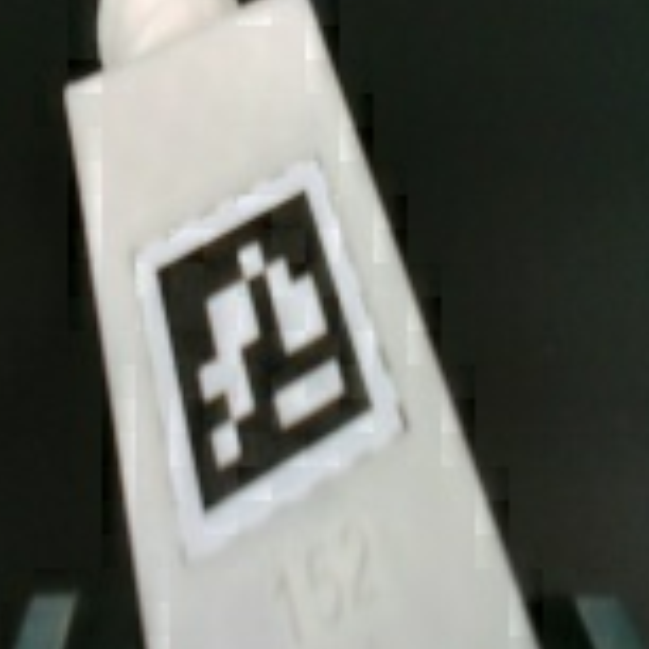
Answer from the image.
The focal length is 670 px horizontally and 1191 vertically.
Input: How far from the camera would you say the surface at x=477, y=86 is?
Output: ~0.146 m
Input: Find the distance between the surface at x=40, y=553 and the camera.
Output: ~0.102 m
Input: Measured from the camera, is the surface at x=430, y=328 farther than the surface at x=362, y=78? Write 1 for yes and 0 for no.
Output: 0
